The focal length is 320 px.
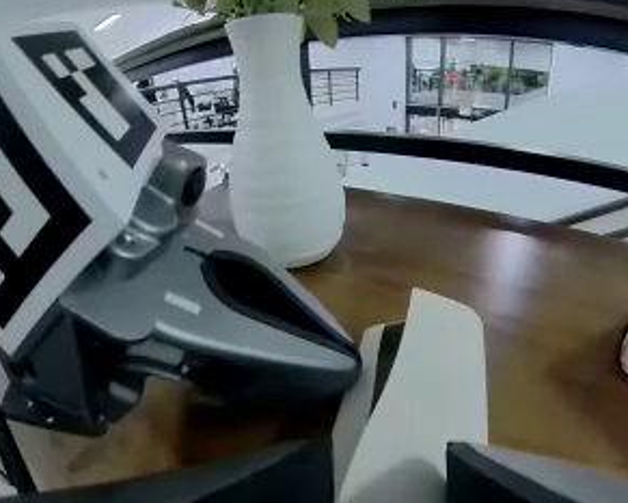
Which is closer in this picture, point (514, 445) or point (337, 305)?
point (514, 445)

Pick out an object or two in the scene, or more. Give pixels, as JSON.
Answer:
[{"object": "pale glasses case", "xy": [424, 370]}]

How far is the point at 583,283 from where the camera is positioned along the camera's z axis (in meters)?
0.221

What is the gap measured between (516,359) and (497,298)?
0.204 ft

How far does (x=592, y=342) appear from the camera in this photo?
16.9cm

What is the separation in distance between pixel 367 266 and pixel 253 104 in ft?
0.536

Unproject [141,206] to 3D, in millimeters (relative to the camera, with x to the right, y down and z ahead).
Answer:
(-66, -18, 122)

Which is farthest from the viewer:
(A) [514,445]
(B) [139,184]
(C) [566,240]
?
(C) [566,240]

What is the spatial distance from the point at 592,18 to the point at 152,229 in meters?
0.465

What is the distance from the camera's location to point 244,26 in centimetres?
21.3

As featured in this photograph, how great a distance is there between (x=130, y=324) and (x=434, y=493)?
4.60 inches

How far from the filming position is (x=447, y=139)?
45.2 centimetres

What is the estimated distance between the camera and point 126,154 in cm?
10.3

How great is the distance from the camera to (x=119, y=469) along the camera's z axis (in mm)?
156

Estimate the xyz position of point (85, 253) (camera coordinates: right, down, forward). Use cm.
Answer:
(-6.4, 0.0, 8.6)

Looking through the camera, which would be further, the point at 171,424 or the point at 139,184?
the point at 171,424

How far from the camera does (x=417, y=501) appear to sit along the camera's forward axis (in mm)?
86

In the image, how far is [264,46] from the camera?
8.76 inches
